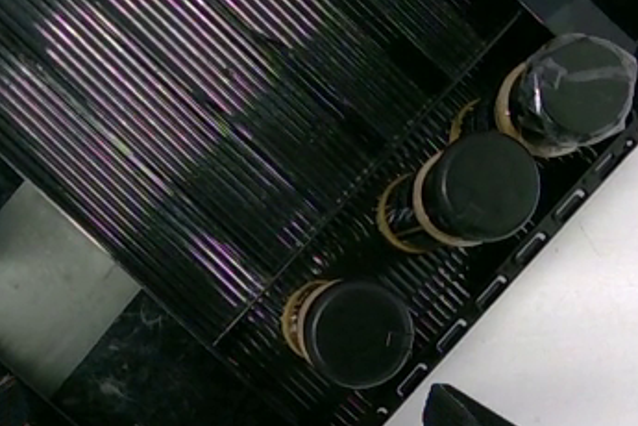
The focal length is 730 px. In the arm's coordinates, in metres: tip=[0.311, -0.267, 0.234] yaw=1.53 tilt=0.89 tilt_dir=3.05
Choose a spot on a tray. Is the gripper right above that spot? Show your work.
Tray: pixel (174, 67)
Where the gripper would land: (216, 352)
Error right in the picture ≈ -0.022 m
Error up in the picture ≈ 0.139 m
Picture right, in the arm's axes = (cos(yaw), sin(yaw)) = (cos(1.53), sin(1.53)) = (0.041, 0.999)
Picture up, in the arm's axes = (-sin(yaw), cos(yaw)) = (-0.999, 0.041)
Move = error right × picture right + error up × picture up = -0.022 × (0.041, 0.999) + 0.139 × (-0.999, 0.041) = (-0.140, -0.016) m
Target = tip + move = (0.311, -0.267) + (-0.140, -0.016) = (0.171, -0.283) m
Distance to move = √((-0.140)² + (-0.016)²) = 0.141 m
Lined up (within 0.02 m)? 0.141 ≥ 0.02, so no
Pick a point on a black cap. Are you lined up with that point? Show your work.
Black cap: pixel (355, 326)
Where the gripper would land: (216, 352)
Error right in the picture ≈ 0.053 m
Error up in the picture ≈ 0.012 m
Picture right, in the arm's axes = (cos(yaw), sin(yaw)) = (cos(1.53), sin(1.53)) = (0.041, 0.999)
Picture up, in the arm's axes = (-sin(yaw), cos(yaw)) = (-0.999, 0.041)
Move = error right × picture right + error up × picture up = 0.053 × (0.041, 0.999) + 0.012 × (-0.999, 0.041) = (-0.010, 0.053) m
Target = tip + move = (0.311, -0.267) + (-0.010, 0.053) = (0.301, -0.214) m
Distance to move = √((-0.010)² + 0.053²) = 0.054 m
Lined up (within 0.02 m)? 0.054 ≥ 0.02, so no
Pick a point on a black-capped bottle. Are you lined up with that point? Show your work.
Black-capped bottle: pixel (476, 193)
Where the gripper would land: (216, 352)
Error right in the picture ≈ 0.095 m
Error up in the picture ≈ 0.061 m
Picture right, in the arm's axes = (cos(yaw), sin(yaw)) = (cos(1.53), sin(1.53)) = (0.041, 0.999)
Picture up, in the arm's axes = (-sin(yaw), cos(yaw)) = (-0.999, 0.041)
Move = error right × picture right + error up × picture up = 0.095 × (0.041, 0.999) + 0.061 × (-0.999, 0.041) = (-0.057, 0.097) m
Target = tip + move = (0.311, -0.267) + (-0.057, 0.097) = (0.254, -0.170) m
Distance to move = √((-0.057)² + 0.097²) = 0.113 m
Lined up (within 0.02 m)? 0.113 ≥ 0.02, so no
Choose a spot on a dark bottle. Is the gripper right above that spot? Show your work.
Dark bottle: pixel (561, 100)
Where the gripper would land: (216, 352)
Error right in the picture ≈ 0.126 m
Error up in the picture ≈ 0.095 m
Picture right, in the arm's axes = (cos(yaw), sin(yaw)) = (cos(1.53), sin(1.53)) = (0.041, 0.999)
Picture up, in the arm's axes = (-sin(yaw), cos(yaw)) = (-0.999, 0.041)
Move = error right × picture right + error up × picture up = 0.126 × (0.041, 0.999) + 0.095 × (-0.999, 0.041) = (-0.090, 0.130) m
Target = tip + move = (0.311, -0.267) + (-0.090, 0.130) = (0.221, -0.137) m
Distance to move = √((-0.090)² + 0.130²) = 0.158 m
Lined up (within 0.02 m)? 0.158 ≥ 0.02, so no
